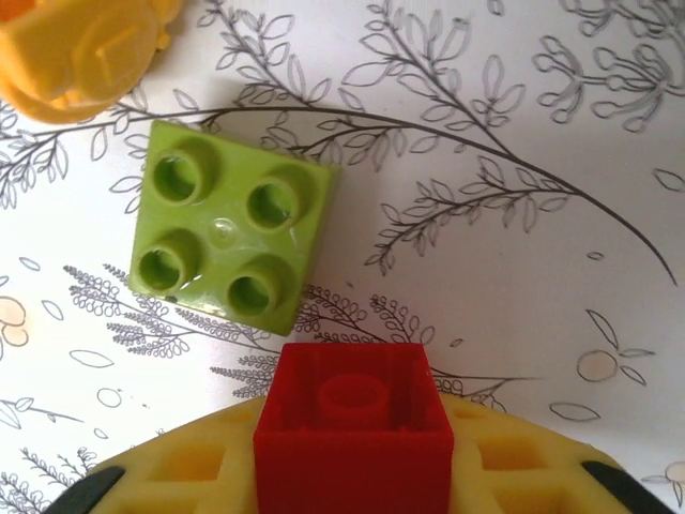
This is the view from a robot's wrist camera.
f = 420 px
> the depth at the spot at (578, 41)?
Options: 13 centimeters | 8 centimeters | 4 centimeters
8 centimeters
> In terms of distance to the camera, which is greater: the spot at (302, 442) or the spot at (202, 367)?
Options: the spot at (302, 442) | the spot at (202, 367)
the spot at (202, 367)
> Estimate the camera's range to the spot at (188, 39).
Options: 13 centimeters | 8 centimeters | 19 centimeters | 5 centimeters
8 centimeters
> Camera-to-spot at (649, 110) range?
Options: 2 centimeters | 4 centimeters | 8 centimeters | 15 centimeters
8 centimeters
